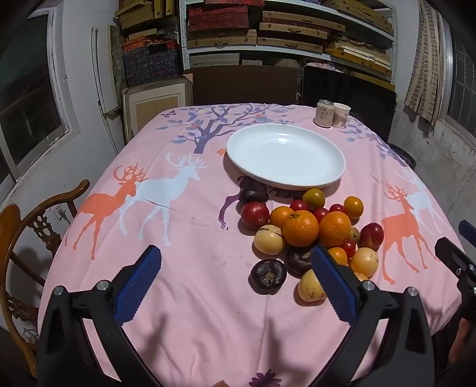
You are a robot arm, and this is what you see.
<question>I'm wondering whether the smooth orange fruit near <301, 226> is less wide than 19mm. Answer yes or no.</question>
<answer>No.</answer>
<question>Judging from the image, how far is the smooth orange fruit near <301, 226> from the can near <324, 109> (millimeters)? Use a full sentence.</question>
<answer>The direct distance between the smooth orange fruit near <301, 226> and the can near <324, 109> works out to 504mm.</answer>
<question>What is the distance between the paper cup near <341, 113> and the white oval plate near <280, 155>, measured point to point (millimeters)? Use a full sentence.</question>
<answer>The straight-line distance between the paper cup near <341, 113> and the white oval plate near <280, 155> is 358mm.</answer>
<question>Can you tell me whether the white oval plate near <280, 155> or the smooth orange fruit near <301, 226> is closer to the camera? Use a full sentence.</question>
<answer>Checking the white oval plate near <280, 155> against the smooth orange fruit near <301, 226>, the one with less depth is the smooth orange fruit.</answer>
